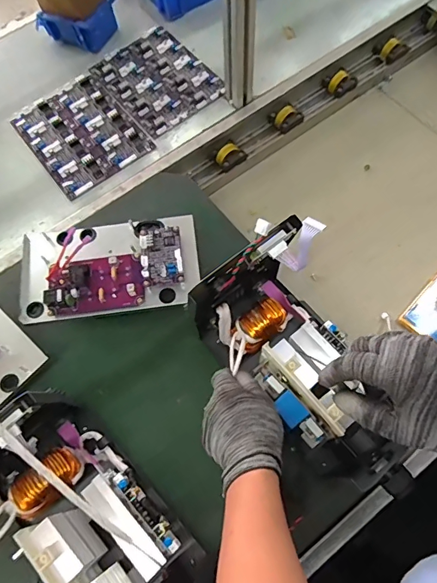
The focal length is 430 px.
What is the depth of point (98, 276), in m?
0.62
